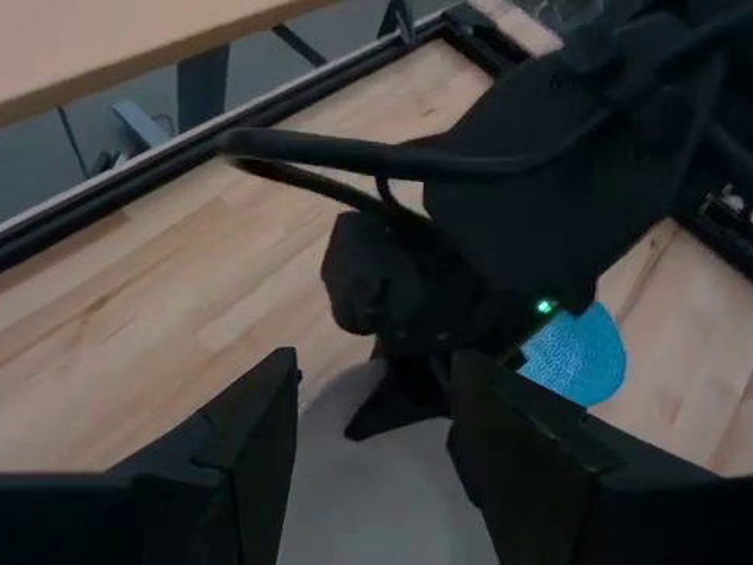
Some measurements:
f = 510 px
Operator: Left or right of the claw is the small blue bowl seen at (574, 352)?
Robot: right
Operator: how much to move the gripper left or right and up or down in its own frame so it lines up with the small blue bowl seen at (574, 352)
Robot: 196 mm right, 150 mm down
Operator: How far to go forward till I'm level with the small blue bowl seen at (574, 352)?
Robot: 303 mm
